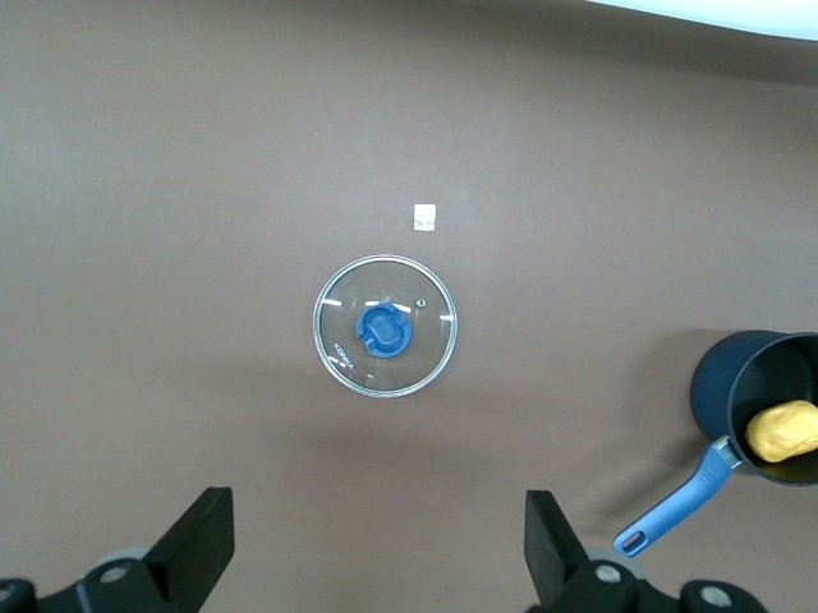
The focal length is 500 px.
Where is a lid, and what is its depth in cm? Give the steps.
Location: (385, 327)
Opposite edges: (313, 326), (456, 326)
Span in pixels = 456 - 313 = 143 px
True span: about 17.1 cm
Depth = focal length * true span / span in pixels = 500 * 17.1 / 143 = 59.8 cm
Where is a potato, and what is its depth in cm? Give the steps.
Location: (782, 433)
Opposite edges: (776, 405), (792, 456)
Span in pixels = sqrt((792 - 776)^2 + (456 - 405)^2) = 53 px
True span: about 5.8 cm
Depth = focal length * true span / span in pixels = 500 * 5.8 / 53 = 54.7 cm
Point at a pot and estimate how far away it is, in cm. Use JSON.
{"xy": [716, 385], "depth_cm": 55.8}
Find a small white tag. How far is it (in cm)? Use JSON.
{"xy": [424, 217], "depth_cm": 58.9}
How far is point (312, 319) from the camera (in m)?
0.596
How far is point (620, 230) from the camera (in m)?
0.594
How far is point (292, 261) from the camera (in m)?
0.590
